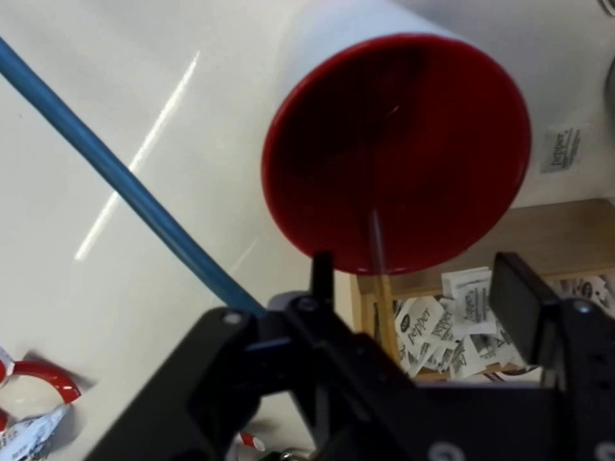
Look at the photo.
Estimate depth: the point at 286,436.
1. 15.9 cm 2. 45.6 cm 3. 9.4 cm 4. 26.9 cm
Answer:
2. 45.6 cm
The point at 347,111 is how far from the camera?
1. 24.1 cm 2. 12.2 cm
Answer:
1. 24.1 cm
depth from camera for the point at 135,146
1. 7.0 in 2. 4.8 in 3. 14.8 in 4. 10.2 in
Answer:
4. 10.2 in
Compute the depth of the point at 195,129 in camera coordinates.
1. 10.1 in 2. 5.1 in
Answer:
1. 10.1 in
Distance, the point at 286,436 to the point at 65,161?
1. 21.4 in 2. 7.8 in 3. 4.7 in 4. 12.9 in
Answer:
4. 12.9 in
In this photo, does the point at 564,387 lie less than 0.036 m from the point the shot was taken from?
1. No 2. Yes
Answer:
1. No
